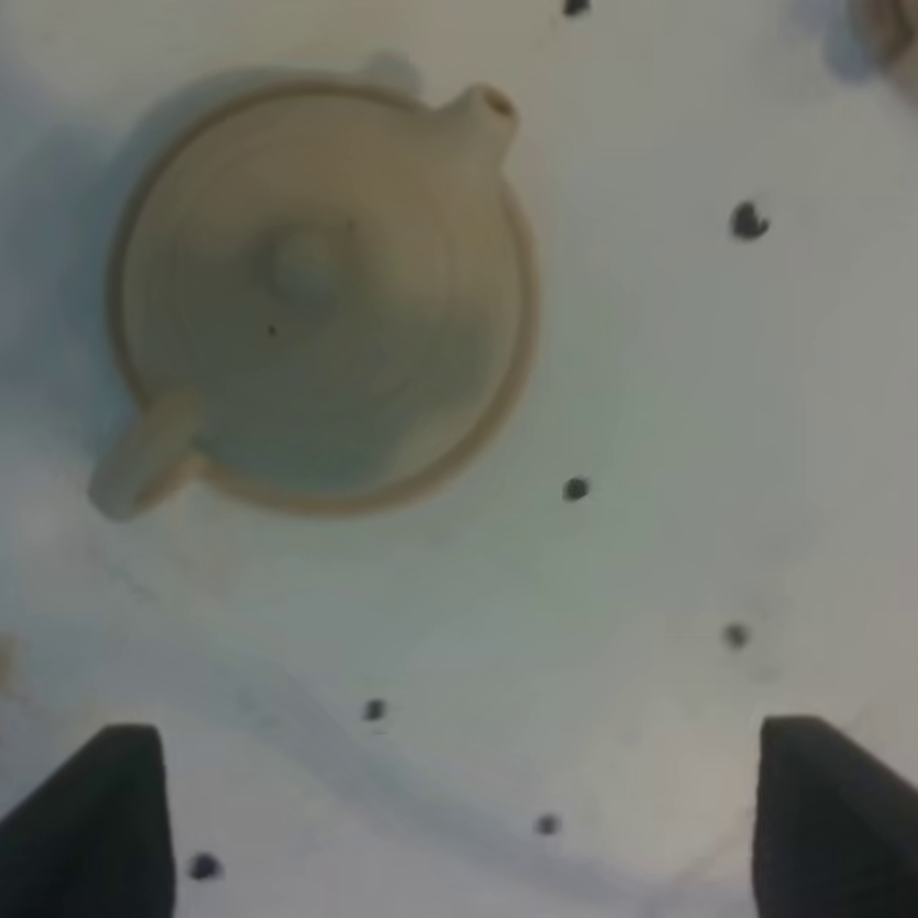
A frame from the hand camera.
**Question:** Before grasping the handle at x=146, y=465, should you move the gripper right?
**Answer:** nope

**Question:** What is the two-direction offset between the gripper axis and the spout at x=490, y=111? Answer in cm. No need to be exact. Write numbers in words.
**Answer:** right: two centimetres and up: four centimetres

